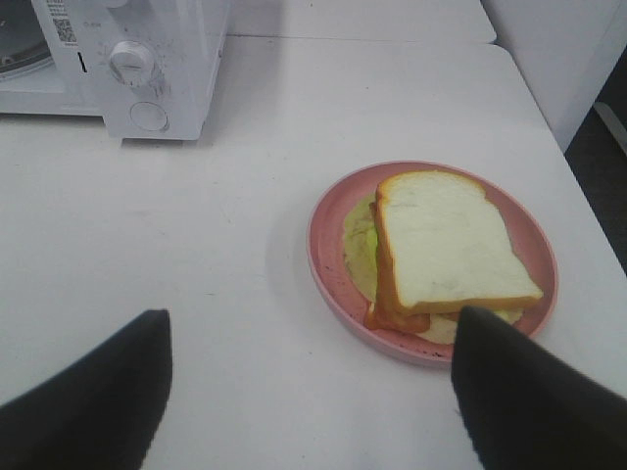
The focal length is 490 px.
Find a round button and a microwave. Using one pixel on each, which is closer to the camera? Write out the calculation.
Round button: at (149, 117), depth ≈ 49.1 cm
Microwave: at (131, 63), depth ≈ 42.8 cm
Comparison: 42.8 < 49.1
Answer: microwave
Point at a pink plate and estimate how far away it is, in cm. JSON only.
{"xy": [325, 250], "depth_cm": 43.2}
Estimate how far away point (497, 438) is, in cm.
9.9
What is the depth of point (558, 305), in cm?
41.8
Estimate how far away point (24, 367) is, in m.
0.363
